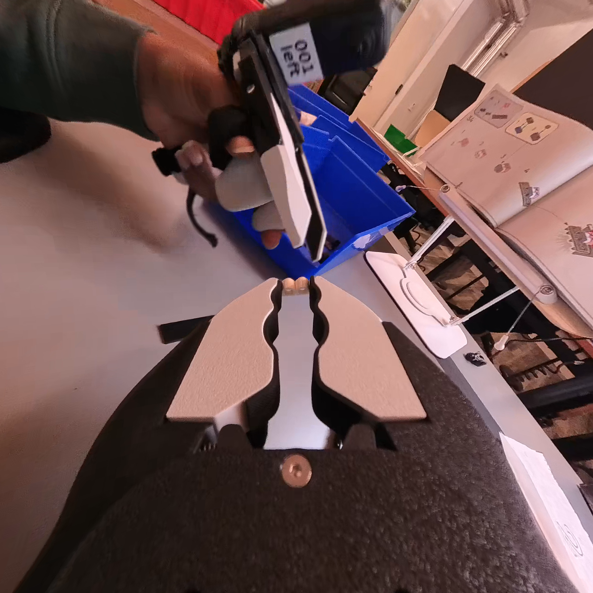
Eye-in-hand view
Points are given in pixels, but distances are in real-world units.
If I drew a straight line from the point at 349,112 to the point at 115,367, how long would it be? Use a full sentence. Between the point at 349,112 and the point at 115,367, the distance is 456.9 centimetres.
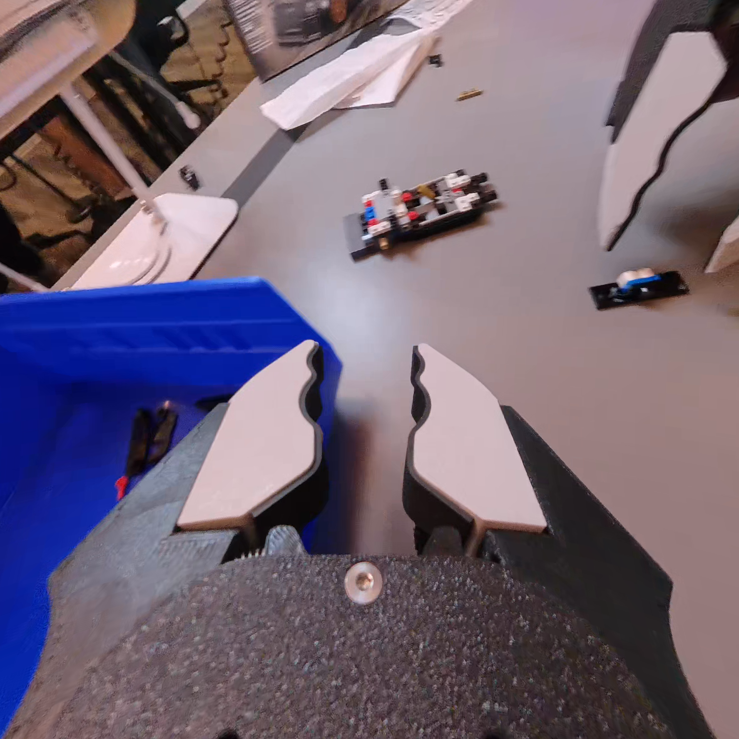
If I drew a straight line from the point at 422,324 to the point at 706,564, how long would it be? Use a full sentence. Between the point at 422,324 and the point at 706,564, the distance is 18.5 centimetres.
